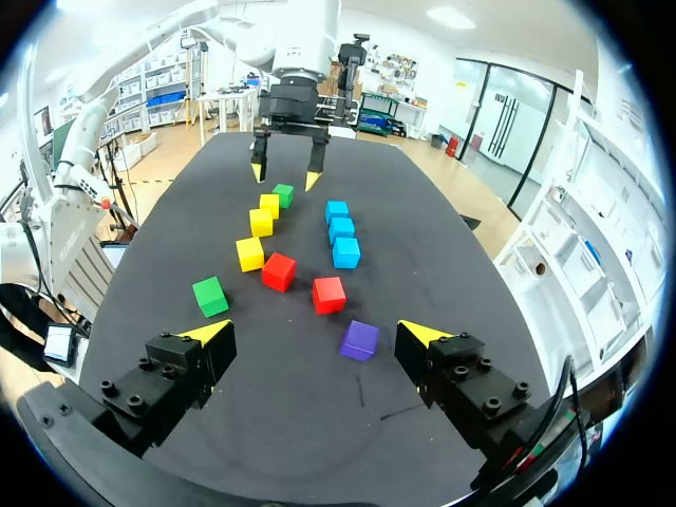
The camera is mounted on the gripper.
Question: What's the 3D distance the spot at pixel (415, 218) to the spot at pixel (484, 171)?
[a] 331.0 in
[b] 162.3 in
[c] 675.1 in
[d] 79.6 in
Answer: b

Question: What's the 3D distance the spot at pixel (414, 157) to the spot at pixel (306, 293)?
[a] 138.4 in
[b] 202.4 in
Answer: a

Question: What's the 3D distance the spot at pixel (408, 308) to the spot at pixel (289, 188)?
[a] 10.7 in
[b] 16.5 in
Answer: a

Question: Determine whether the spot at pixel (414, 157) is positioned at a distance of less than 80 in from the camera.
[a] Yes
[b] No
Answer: b

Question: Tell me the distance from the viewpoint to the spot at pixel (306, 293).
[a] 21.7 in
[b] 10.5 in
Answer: b

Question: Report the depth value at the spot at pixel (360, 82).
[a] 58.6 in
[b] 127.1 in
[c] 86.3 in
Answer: b

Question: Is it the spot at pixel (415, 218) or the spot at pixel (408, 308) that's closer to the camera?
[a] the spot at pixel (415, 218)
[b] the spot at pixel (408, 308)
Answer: b

